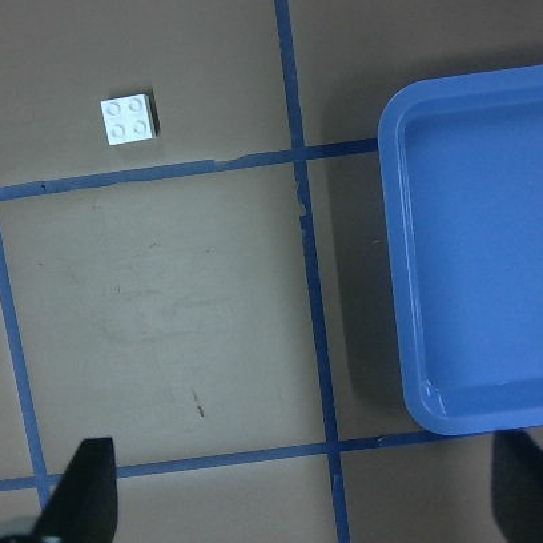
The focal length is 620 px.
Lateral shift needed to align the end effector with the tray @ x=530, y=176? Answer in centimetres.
Right 19.5 cm.
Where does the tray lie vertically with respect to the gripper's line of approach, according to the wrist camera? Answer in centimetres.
Up 6.0 cm.
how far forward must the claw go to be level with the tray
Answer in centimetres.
About 31.5 cm.
